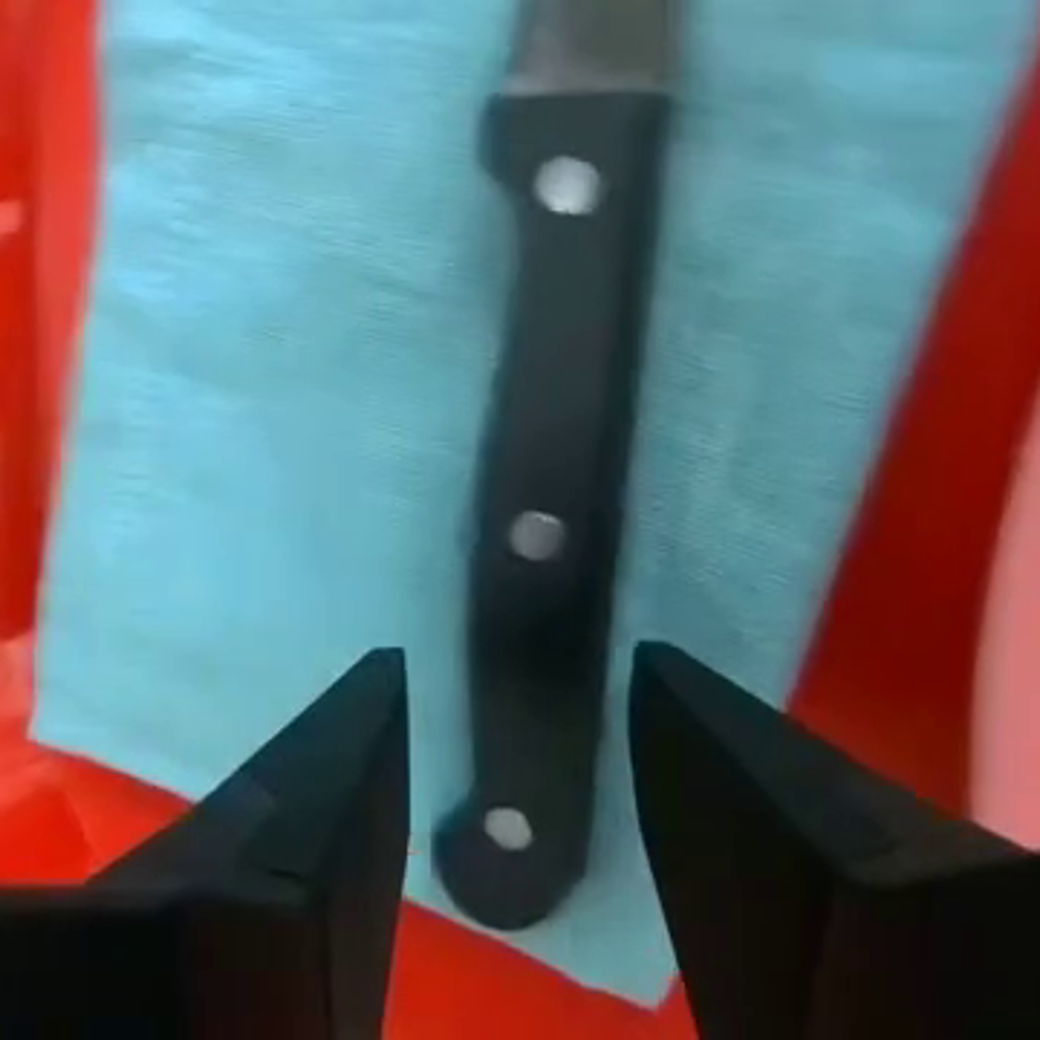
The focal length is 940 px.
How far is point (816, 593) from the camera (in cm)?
11.3
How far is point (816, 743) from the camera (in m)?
0.077
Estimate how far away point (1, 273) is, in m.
0.159
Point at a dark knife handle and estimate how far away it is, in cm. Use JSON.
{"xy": [570, 145], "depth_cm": 10.9}
